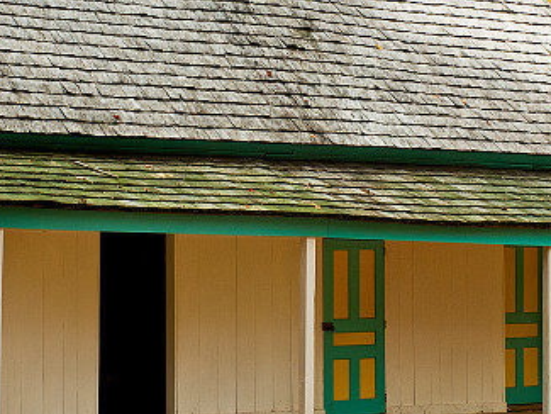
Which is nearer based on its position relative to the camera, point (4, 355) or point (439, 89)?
point (4, 355)

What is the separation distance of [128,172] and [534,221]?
4135mm

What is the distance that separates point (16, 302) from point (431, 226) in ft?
12.8

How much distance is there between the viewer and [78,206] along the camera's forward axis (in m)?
11.5

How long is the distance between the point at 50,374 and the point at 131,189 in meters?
1.97

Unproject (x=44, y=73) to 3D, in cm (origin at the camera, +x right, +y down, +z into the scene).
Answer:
(-219, -126, 1330)

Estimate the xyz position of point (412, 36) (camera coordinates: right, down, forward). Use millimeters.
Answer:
(1647, -2042, 16778)

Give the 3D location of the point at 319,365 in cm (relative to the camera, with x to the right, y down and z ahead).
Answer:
(45, 161, 1435)

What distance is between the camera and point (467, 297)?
15367 millimetres

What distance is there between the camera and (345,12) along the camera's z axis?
659 inches

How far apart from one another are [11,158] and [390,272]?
14.9 ft

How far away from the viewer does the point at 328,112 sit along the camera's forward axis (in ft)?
48.0

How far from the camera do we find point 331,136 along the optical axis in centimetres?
1428

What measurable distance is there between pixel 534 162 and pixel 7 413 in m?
6.54

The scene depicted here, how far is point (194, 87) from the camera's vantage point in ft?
46.2

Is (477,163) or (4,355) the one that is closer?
(4,355)

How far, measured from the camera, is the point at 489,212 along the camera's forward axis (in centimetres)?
1388

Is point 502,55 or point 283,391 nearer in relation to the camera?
point 283,391

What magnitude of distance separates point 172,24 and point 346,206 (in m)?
3.24

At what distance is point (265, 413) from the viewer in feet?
45.7

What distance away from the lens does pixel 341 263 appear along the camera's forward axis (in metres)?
14.6
